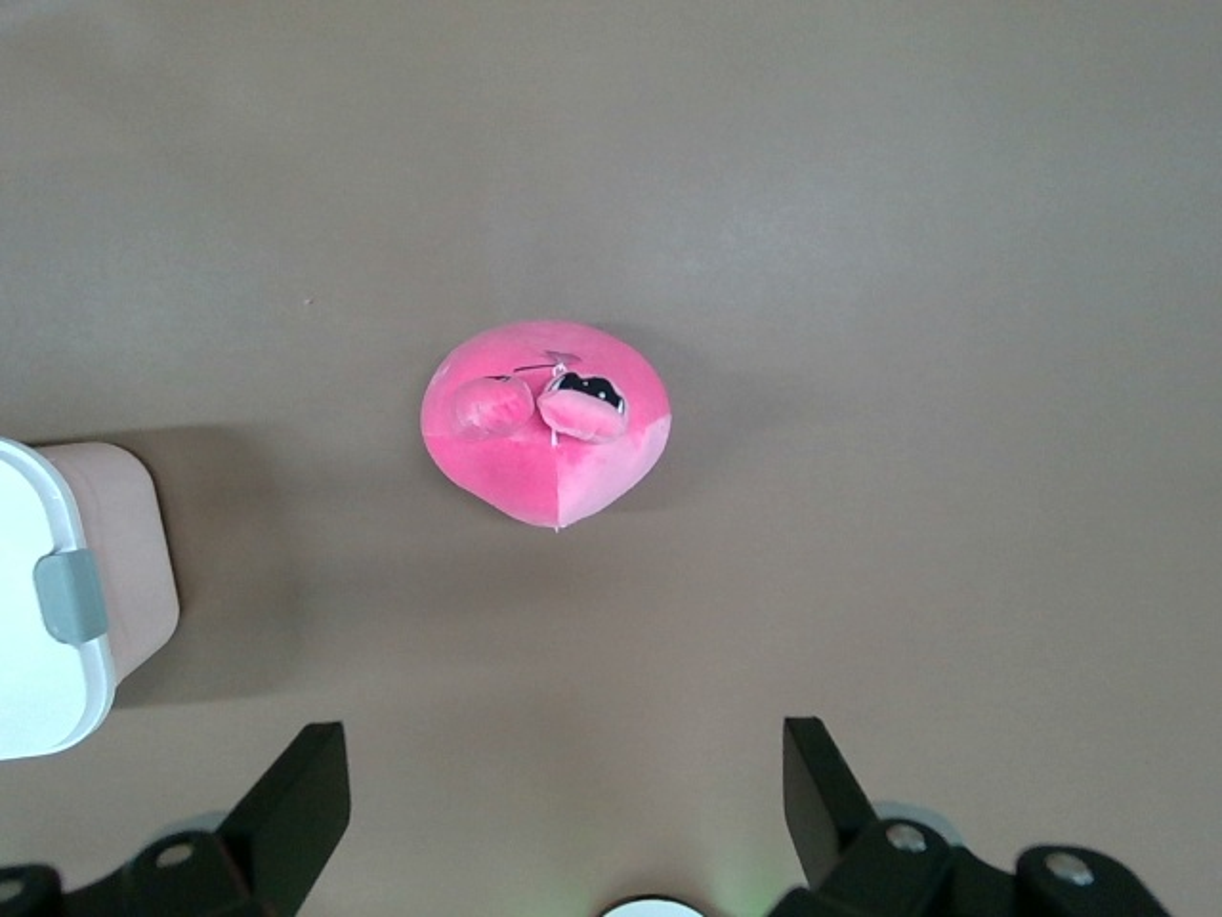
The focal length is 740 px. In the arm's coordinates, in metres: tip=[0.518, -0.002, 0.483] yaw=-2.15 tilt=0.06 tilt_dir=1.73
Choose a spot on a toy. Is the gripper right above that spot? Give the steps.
Toy: pixel (545, 415)
Spot straight below the gripper: (618, 465)
Gap right in the image ≈ -0.043 m
Gap up in the image ≈ 0.041 m
Image right, in the arm's axes = (cos(yaw), sin(yaw)) = (cos(-2.15), sin(-2.15)) = (-0.547, -0.837)
Image up, in the arm's axes = (-sin(yaw), cos(yaw)) = (0.837, -0.547)
Move = gap right × image right + gap up × image up = -0.043 × (-0.547, -0.837) + 0.041 × (0.837, -0.547) = (0.058, 0.014) m
Goal = tip + move = (0.518, -0.002) + (0.058, 0.014) = (0.576, 0.012) m
Distance to move = √(0.058² + 0.014²) = 0.060 m
Lined up (within 0.02 m)? 0.060 ≥ 0.02, so no
